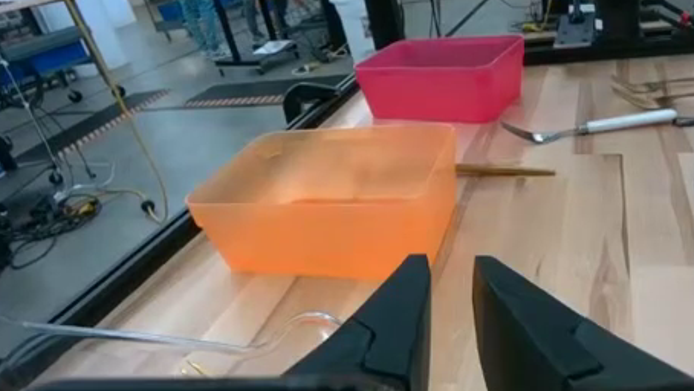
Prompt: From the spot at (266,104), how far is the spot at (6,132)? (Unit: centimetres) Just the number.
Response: 171.2

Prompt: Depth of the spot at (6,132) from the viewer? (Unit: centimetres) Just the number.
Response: 359.7

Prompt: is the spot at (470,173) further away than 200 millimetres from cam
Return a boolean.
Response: True

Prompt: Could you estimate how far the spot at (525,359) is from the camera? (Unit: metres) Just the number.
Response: 0.070

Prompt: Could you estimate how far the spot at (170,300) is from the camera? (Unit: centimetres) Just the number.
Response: 39.3

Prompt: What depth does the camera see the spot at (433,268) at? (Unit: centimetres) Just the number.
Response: 34.4

